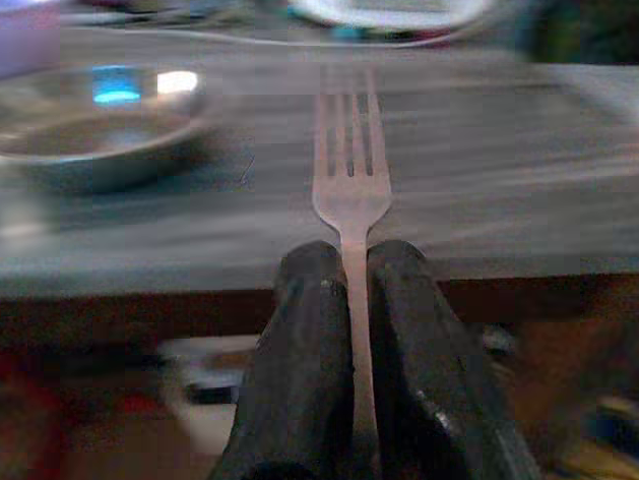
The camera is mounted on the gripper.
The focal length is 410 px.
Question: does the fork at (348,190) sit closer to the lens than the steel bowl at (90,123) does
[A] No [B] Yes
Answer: B

